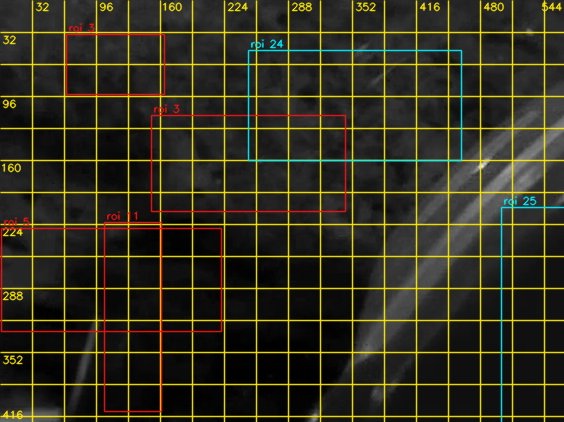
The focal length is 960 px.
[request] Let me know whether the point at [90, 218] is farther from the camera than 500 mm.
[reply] No
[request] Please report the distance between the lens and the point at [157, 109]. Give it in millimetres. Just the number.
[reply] 241
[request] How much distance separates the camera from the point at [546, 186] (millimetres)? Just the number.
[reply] 173
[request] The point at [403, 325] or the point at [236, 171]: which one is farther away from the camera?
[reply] point at [236, 171]
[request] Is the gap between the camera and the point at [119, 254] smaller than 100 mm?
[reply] No
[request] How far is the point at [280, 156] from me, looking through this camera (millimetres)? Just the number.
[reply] 252
